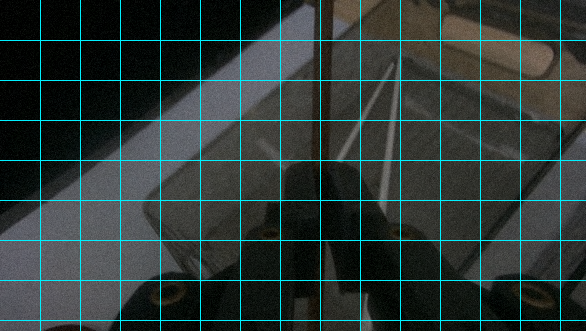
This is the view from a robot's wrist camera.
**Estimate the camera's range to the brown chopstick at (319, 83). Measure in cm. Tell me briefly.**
Somewhere near 9.8cm.

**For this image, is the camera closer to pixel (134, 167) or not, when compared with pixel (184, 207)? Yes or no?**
no

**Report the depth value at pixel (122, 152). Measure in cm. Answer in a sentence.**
I'd estimate 32.2cm.

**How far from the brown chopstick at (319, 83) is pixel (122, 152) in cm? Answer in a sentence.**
It comes to 29.5cm.

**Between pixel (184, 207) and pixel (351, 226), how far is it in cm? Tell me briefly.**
About 16.8cm apart.

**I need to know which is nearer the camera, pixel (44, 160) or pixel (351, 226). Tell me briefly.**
Looks like pixel (351, 226).

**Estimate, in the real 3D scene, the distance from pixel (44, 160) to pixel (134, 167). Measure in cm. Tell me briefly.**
Estimated: 102.6cm.

